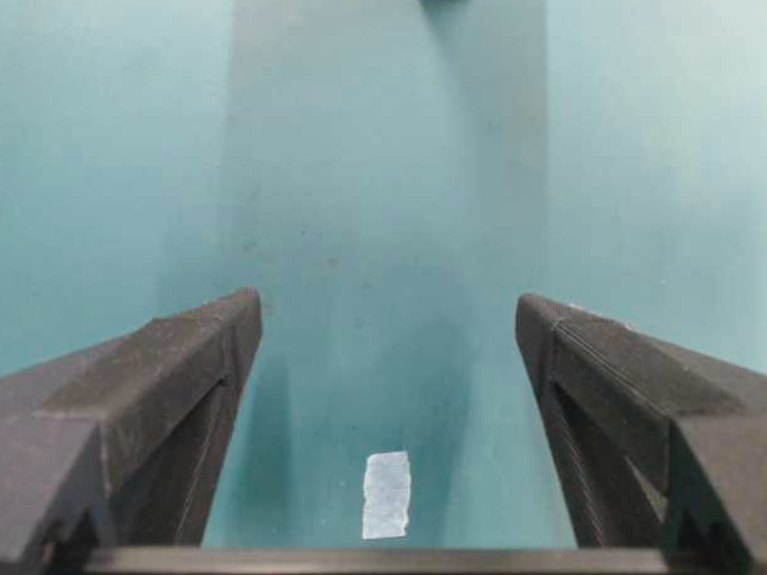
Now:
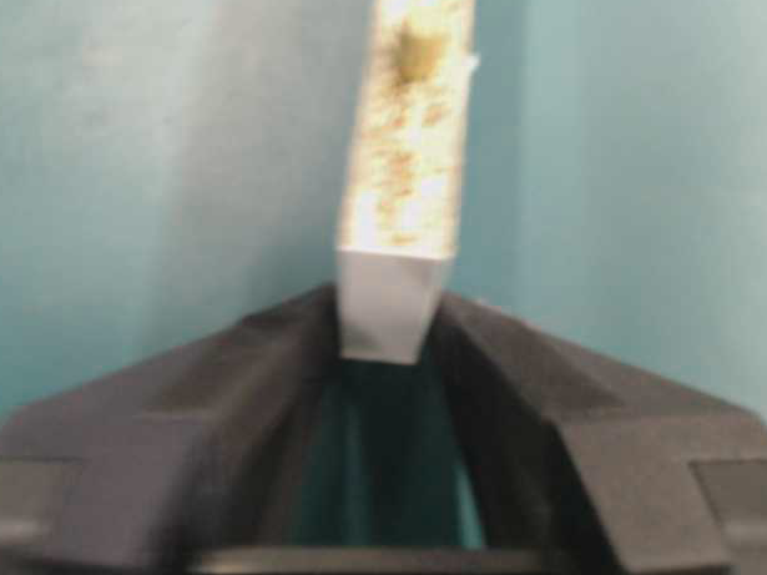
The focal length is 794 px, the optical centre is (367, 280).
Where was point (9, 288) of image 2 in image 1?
out of view
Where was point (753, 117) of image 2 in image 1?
out of view
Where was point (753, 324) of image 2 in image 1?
out of view
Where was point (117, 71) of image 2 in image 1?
out of view
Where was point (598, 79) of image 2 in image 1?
out of view
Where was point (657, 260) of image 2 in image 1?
out of view
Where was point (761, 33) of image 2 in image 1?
out of view
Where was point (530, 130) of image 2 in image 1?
out of view
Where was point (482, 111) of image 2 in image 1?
out of view
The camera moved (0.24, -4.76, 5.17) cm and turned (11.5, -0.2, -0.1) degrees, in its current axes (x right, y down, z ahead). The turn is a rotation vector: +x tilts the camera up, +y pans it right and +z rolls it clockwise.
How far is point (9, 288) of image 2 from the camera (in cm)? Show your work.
Match in image 1: out of view, so can't triangulate
Depth ≈ 15.1 cm
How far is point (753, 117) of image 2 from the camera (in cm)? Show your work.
Match in image 1: out of view, so can't triangulate
Depth ≈ 16.9 cm
